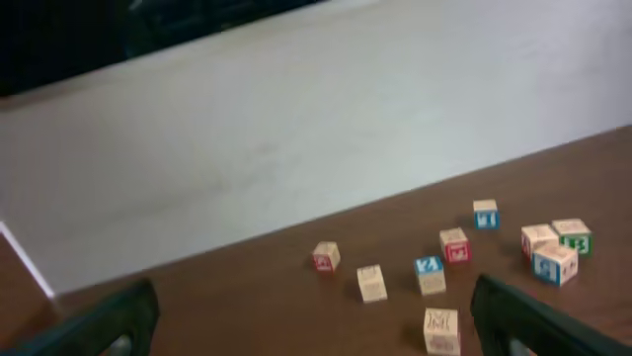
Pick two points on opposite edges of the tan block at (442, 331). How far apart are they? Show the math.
Real size ≈ 3.0 cm
Opposite edges: (424, 331), (457, 331)
Size in pixels = 457 − 424 = 33 px
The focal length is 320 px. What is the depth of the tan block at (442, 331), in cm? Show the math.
Depth = focal length × real size ÷ size in pixels = 320 × 3.0 ÷ 33 = 29.1 cm
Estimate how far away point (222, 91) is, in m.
0.57
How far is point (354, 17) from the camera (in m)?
0.55
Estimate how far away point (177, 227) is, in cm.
63.7
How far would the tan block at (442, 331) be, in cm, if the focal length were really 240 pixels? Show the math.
Depth = focal length × real size ÷ size in pixels = 240 × 3.0 ÷ 33 = 21.8 cm
